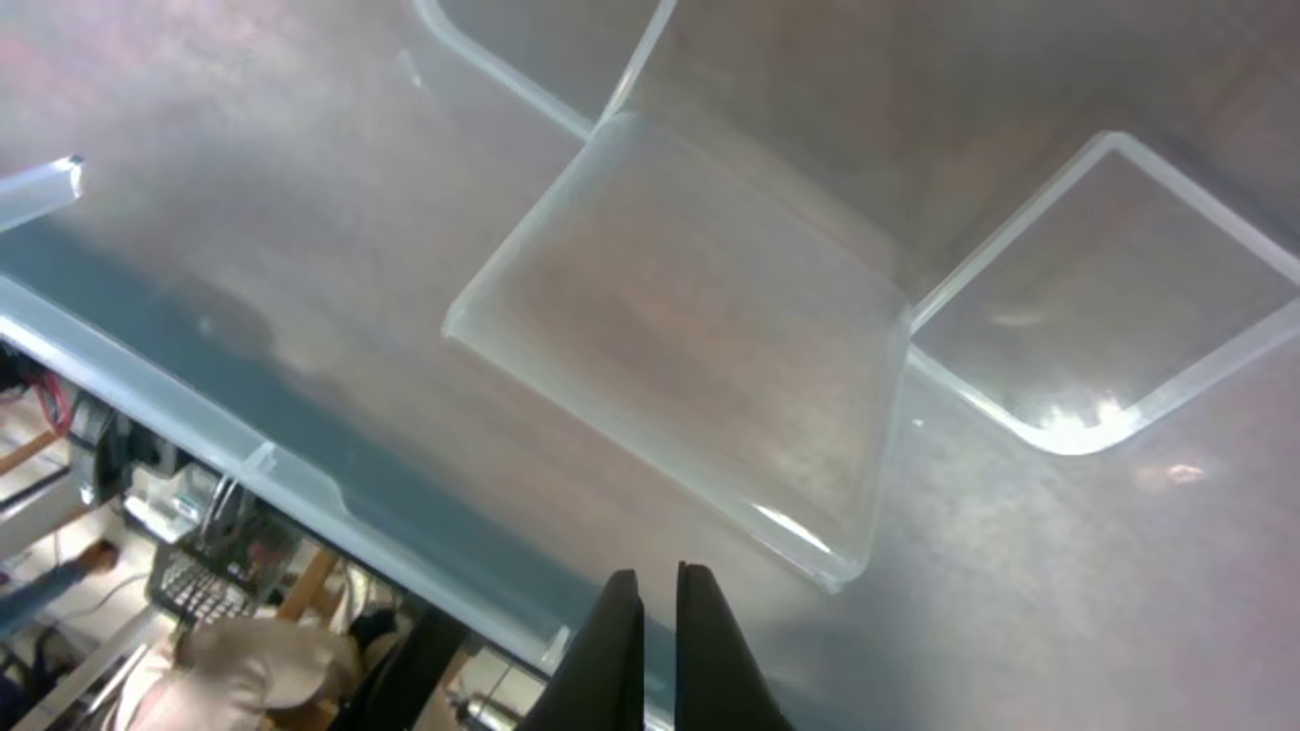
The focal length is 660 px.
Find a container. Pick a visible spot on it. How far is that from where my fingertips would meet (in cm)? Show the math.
Where the fingertips would meet: pixel (642, 606), depth ≈ 9.5 cm
Container: pixel (675, 307), depth ≈ 21.6 cm
Forward = object depth - fingertip depth = 21.6 - 9.5 = 12.1 cm
Right of the fingertips ≈ 1.0 cm
Down from the fingertips ≈ -5.3 cm
Total distance = √(forward² + right² + down²) = √(12.1² + 1.0² + (-5.3)²) = 13.2 cm
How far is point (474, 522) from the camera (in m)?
0.310
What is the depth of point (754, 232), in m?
0.194
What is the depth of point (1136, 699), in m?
0.252
